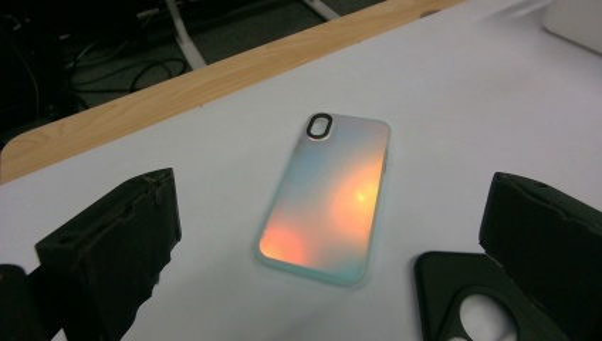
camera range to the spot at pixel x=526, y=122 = 272 mm.
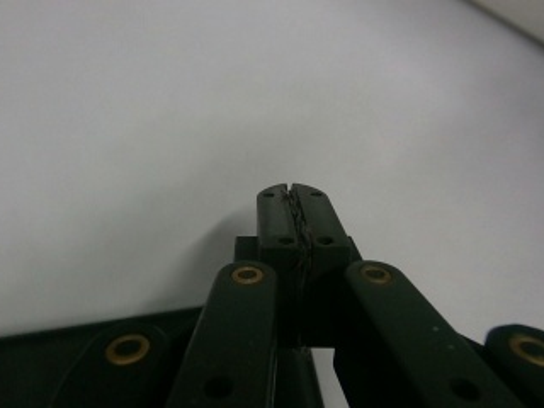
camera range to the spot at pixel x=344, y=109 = 151 mm.
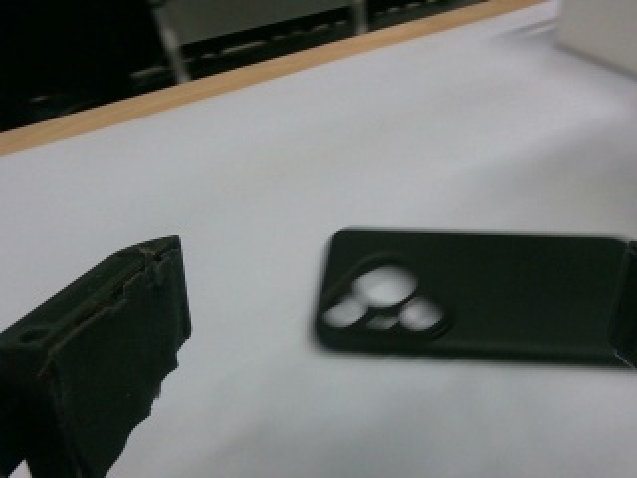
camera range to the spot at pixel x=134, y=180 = 324 mm.
